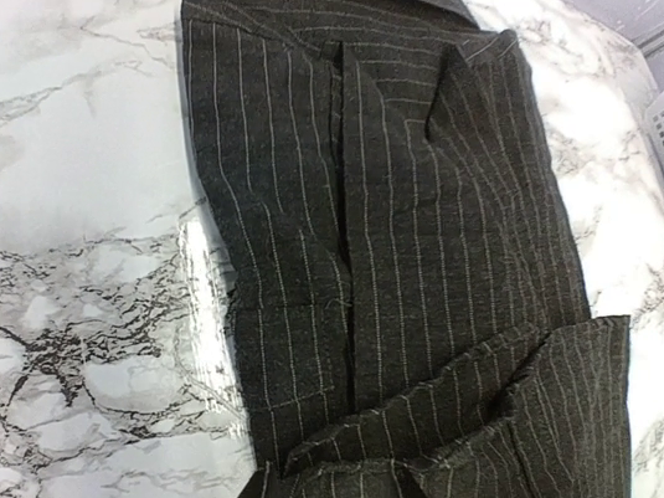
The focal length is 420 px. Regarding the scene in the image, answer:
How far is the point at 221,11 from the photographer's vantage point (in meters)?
0.182

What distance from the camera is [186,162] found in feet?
0.586

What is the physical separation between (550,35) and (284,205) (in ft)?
1.204

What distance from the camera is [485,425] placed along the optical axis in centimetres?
16.7

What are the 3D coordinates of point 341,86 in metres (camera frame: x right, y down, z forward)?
(0.005, -0.080, 0.196)

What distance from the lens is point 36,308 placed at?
13.8 centimetres

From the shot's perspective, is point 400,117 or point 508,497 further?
point 400,117

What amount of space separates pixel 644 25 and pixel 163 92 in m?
0.718

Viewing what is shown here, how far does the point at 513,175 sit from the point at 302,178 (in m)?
0.132

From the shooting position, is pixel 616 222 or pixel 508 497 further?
pixel 616 222

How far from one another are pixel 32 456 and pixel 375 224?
6.92 inches

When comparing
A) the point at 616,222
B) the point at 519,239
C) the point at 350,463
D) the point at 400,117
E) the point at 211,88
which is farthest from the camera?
the point at 616,222

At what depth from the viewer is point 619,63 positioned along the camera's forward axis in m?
0.434

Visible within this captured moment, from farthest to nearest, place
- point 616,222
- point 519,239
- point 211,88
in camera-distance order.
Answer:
point 616,222, point 519,239, point 211,88

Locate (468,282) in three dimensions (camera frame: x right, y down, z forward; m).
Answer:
(0.063, 0.015, 0.186)

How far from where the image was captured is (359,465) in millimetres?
143

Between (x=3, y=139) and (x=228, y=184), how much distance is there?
0.368 ft

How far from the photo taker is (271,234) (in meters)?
0.165

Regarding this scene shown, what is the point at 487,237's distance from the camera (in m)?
0.191

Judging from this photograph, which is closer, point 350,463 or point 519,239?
point 350,463

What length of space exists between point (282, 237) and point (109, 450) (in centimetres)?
11.1

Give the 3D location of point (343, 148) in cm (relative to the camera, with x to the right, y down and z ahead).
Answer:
(0.5, -4.6, 18.9)

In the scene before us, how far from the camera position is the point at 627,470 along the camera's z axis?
213mm
